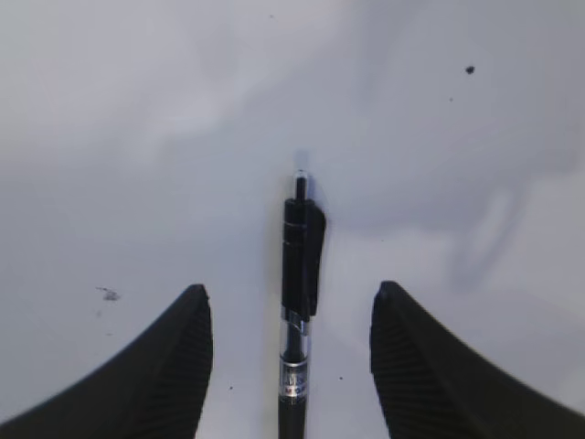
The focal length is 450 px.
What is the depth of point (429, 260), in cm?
18.4
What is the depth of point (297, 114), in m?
0.164
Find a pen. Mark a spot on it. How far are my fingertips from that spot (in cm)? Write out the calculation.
Where the fingertips would meet: pixel (290, 296), depth ≈ 12.1 cm
Pen: pixel (300, 265), depth ≈ 16.9 cm
Forward = object depth - fingertip depth = 16.9 - 12.1 = 4.8 cm
Right of the fingertips ≈ 0.3 cm
Down from the fingertips ≈ -0.1 cm
Distance = √(forward² + right² + down²) = √(4.8² + 0.3² + (-0.1)²) = 4.8 cm
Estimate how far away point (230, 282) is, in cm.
17.8
